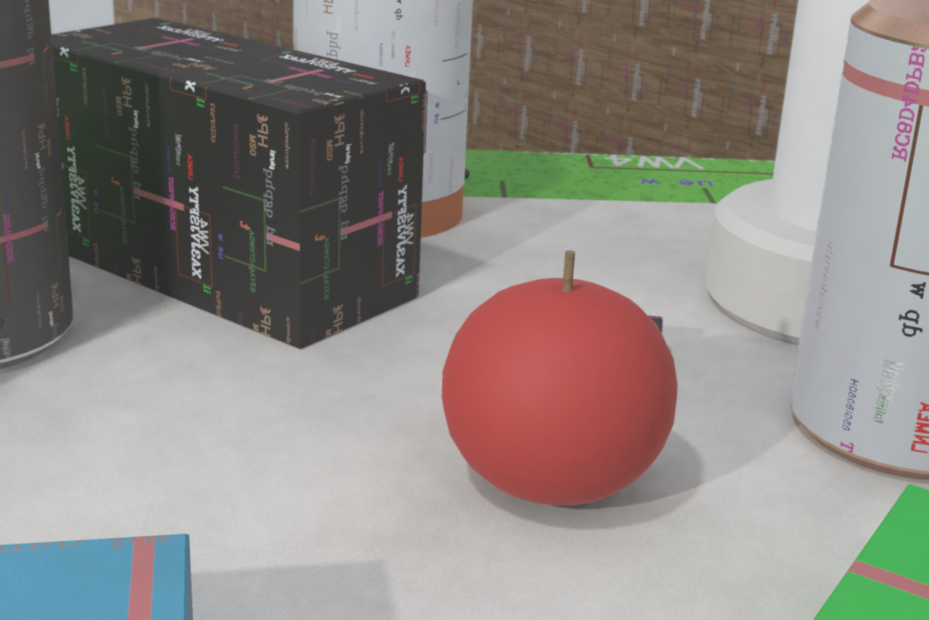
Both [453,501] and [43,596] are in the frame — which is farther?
[453,501]

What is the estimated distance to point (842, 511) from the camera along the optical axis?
0.347 meters

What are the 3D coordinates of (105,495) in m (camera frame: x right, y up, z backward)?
(-0.091, -0.047, -0.338)

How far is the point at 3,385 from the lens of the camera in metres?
0.391

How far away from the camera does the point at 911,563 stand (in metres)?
0.273

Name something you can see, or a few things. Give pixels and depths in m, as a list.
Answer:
- box (242,174): 0.415 m

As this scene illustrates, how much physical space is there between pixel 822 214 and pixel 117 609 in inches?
8.70

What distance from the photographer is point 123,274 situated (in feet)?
1.539

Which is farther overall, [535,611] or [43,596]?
[535,611]

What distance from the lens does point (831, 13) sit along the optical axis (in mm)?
420

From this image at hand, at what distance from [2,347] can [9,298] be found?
0.051 ft

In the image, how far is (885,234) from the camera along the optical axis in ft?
1.123

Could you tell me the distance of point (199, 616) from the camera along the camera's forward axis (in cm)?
29.4

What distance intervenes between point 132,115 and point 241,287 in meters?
0.069

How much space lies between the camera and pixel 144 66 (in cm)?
43.4

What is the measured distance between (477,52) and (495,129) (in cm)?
22.1

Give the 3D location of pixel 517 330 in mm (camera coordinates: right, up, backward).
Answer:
(13, -5, -320)

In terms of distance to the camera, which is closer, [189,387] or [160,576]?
[160,576]
